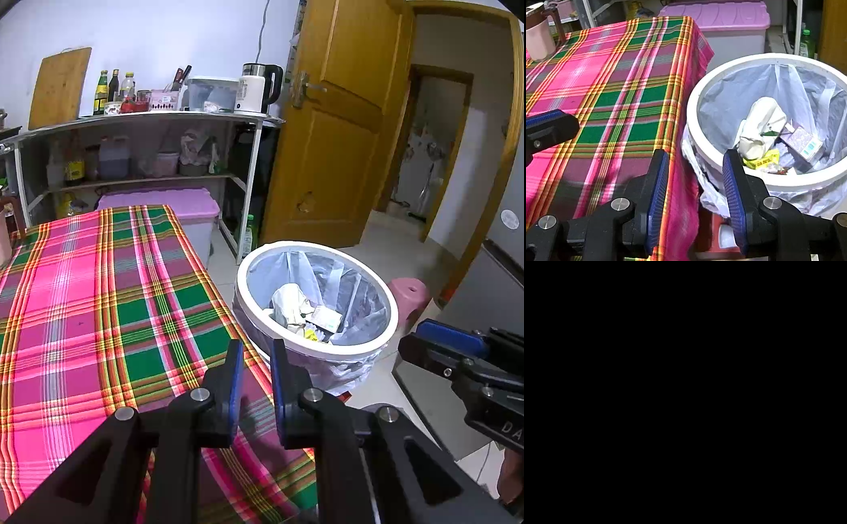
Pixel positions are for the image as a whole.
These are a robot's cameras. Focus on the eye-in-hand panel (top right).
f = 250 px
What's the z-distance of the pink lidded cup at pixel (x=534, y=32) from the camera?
It's about 47.1cm away.
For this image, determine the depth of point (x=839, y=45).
I'd estimate 95.1cm.
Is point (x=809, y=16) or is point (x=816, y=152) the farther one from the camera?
That's point (x=809, y=16).
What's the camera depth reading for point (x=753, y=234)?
Roughly 7.3cm.
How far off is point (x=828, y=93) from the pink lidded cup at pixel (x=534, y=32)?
Around 62.8cm, point to point.
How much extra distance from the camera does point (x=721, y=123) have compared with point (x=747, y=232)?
Around 30.5cm deeper.
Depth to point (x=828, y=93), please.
The depth is 33.1cm.
